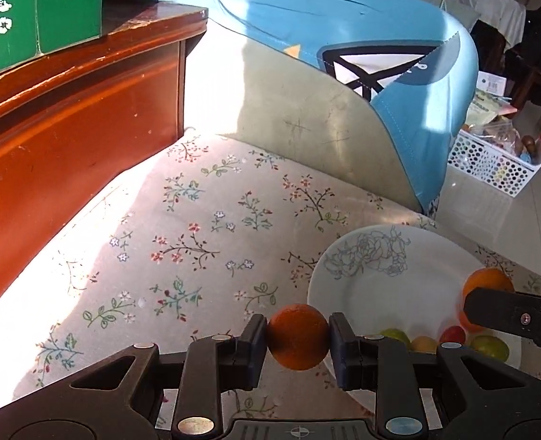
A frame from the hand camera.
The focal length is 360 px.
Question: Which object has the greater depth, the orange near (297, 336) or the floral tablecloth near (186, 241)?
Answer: That's the floral tablecloth.

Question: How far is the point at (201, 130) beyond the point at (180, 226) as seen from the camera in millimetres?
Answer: Approximately 117 mm.

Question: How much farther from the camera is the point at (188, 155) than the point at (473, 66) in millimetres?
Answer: Looks like 128 mm.

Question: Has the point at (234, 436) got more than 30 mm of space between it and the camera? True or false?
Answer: True

